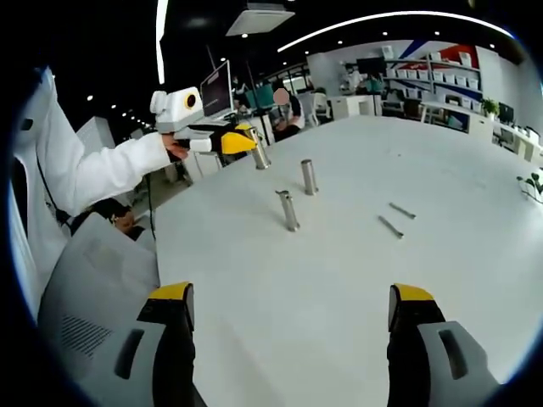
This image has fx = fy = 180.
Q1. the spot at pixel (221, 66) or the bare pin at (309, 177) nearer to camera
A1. The nearer one is the bare pin at (309, 177).

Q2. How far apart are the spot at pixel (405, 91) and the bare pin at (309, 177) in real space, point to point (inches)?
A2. The distance is about 210 in.

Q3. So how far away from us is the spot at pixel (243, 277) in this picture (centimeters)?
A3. The camera is 22 cm from the spot at pixel (243, 277).

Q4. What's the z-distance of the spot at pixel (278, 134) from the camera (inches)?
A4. The camera is 91 in from the spot at pixel (278, 134).

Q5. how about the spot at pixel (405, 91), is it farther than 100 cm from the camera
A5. yes

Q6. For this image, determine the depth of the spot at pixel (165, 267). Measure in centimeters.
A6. Approximately 26 cm.

